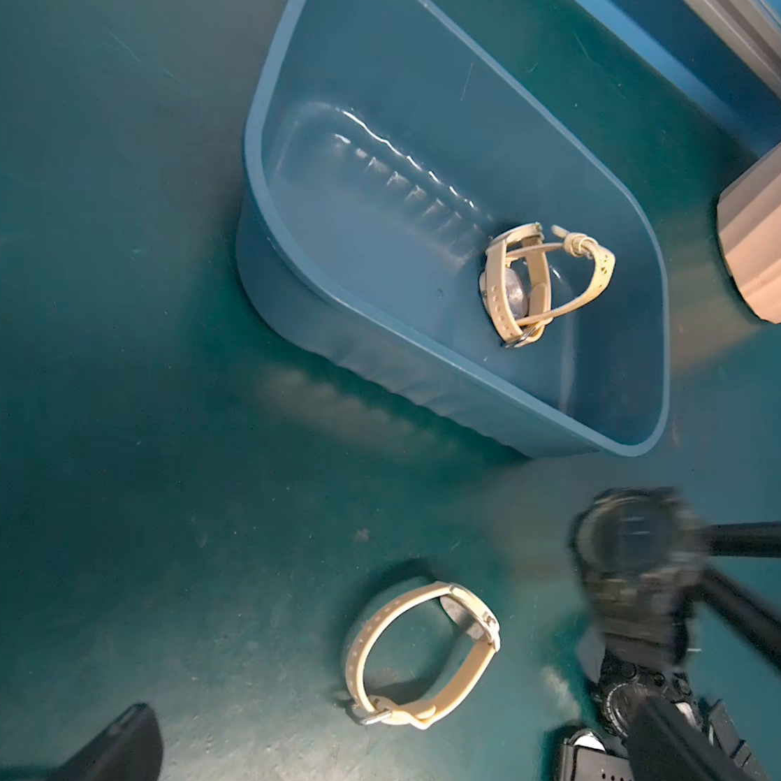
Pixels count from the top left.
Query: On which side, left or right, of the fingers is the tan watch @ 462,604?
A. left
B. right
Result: B
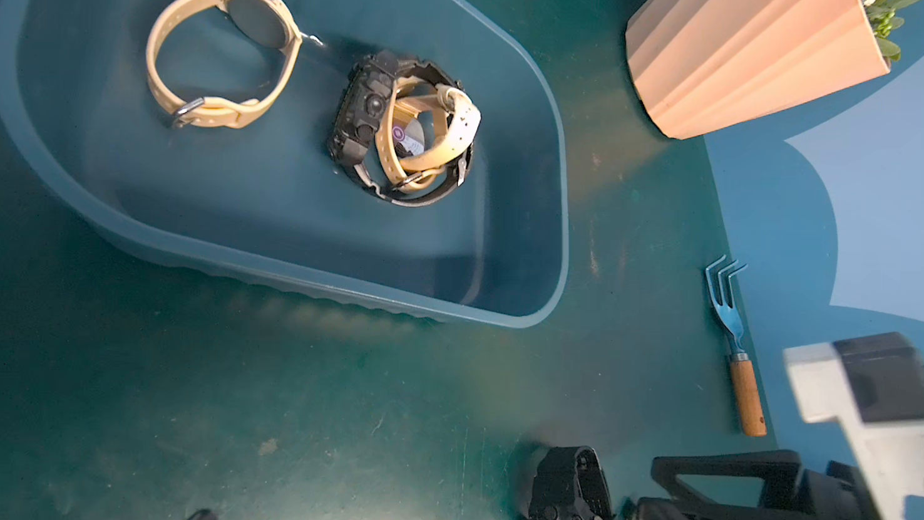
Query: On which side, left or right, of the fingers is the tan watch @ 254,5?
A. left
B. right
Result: A
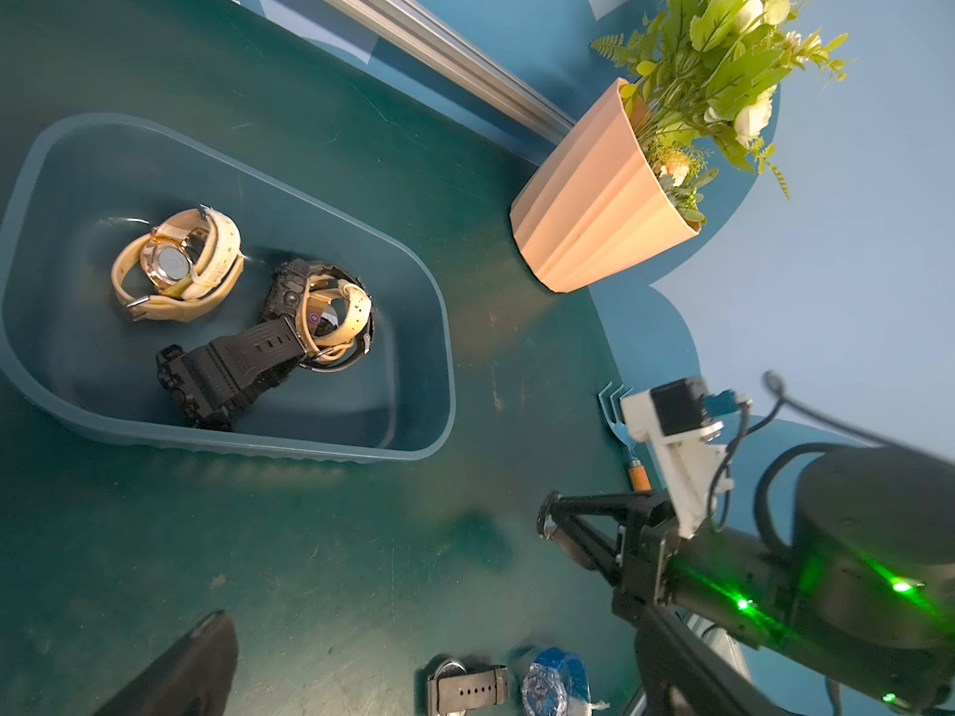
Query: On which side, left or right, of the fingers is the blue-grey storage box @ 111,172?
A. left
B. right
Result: A
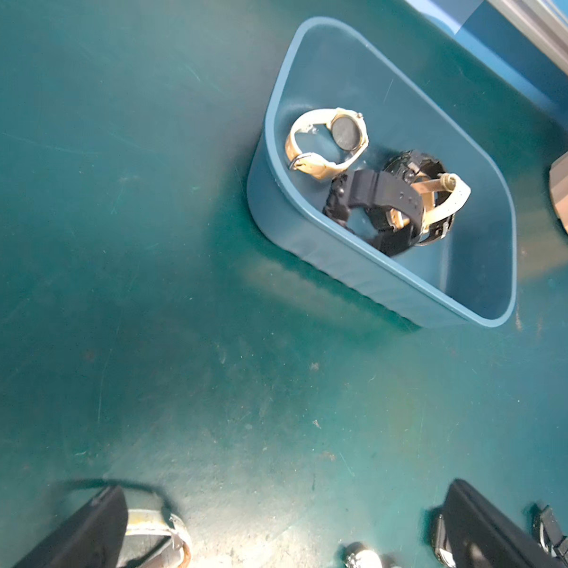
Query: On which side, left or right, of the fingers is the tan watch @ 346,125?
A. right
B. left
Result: A
